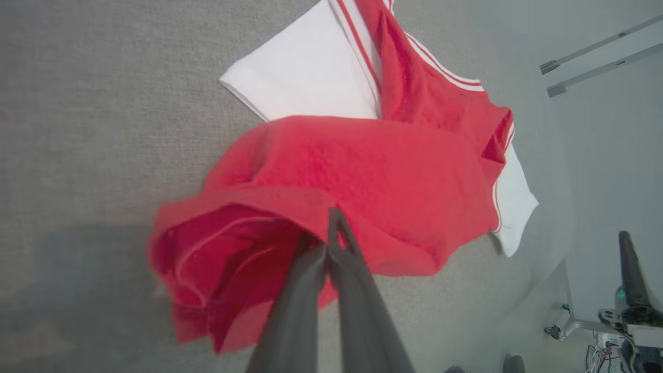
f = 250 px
(1) From this vantage point, how far off is the surface at (510,59)? Answer in inches.
Solution: 17.1
(2) From this vantage point, how far off is the surface at (60,143)? Answer in inches.
Solution: 3.9
(3) From this vantage point, how far off is the surface at (128,161)? Answer in inches.
Solution: 4.4
(4) From this vantage point, how far off is the surface at (427,194)? Answer in inches.
Solution: 6.8
(5) From this vantage point, how far off is the surface at (167,51)? Answer in inches.
Solution: 5.0
(6) From this vantage point, how far off is the surface at (445,360)? Answer in inches.
Solution: 9.5
(7) What's the camera's distance to the surface at (371,138)? Answer in inches.
Solution: 6.0
